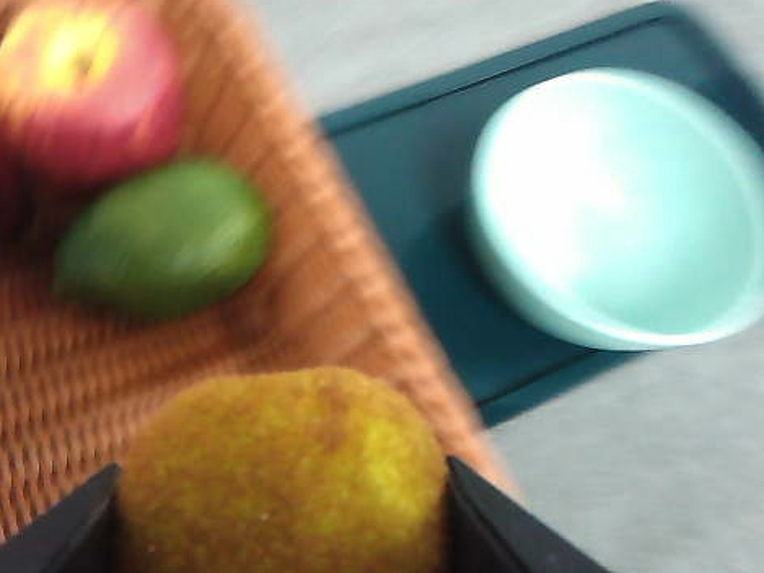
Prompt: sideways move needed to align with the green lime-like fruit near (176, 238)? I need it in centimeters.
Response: Roughly 3.9 centimeters to the left.

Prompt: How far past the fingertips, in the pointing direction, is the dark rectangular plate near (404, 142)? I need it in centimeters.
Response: That'd be 25.6 centimeters.

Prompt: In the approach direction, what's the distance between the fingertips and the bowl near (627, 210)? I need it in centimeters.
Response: The bowl near (627, 210): 23.7 centimeters.

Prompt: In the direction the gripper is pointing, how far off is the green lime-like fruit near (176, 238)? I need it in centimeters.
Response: Close to 14.7 centimeters.

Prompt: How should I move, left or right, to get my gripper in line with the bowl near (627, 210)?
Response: Hmm, right.

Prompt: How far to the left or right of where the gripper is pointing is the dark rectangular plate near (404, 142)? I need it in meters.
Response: For the dark rectangular plate near (404, 142): 0.057 meters to the right.

